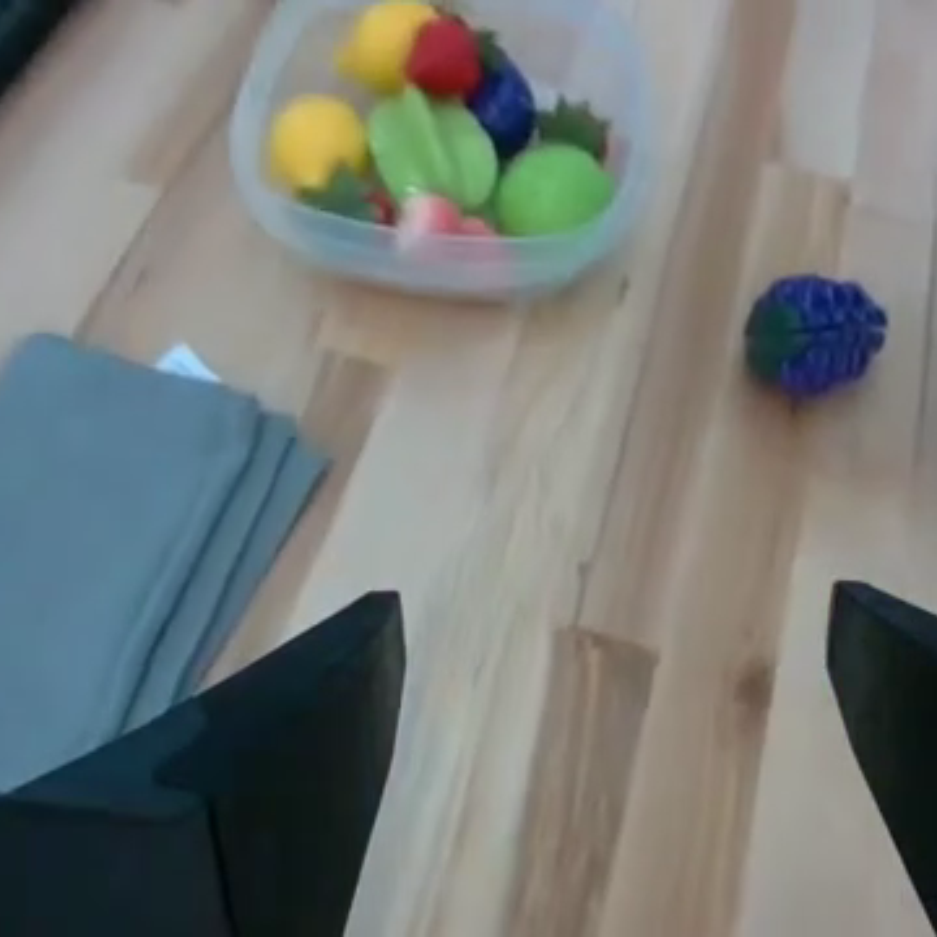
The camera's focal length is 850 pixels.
Which one is less far from the gripper tips: the red strawberry at (x=441, y=68) or the grey cloth at (x=37, y=612)?
(A) the grey cloth (B) the red strawberry
(A)
